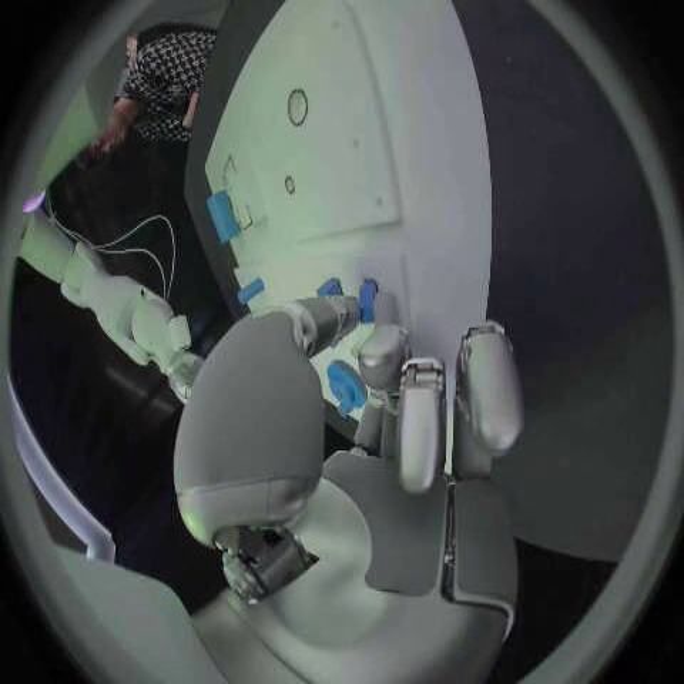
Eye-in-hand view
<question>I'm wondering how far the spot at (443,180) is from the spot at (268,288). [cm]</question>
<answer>That's roughly 23.9 centimetres.</answer>
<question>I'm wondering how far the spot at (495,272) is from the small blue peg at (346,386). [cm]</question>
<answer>That's roughly 18.1 centimetres.</answer>
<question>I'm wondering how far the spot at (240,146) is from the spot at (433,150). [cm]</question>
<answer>That's roughly 17.8 centimetres.</answer>
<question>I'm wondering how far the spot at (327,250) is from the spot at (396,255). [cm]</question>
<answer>That's roughly 6.4 centimetres.</answer>
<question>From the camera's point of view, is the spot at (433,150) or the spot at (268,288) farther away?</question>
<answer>I think the spot at (268,288).</answer>
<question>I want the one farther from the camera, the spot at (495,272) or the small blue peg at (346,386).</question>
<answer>I think the small blue peg at (346,386).</answer>
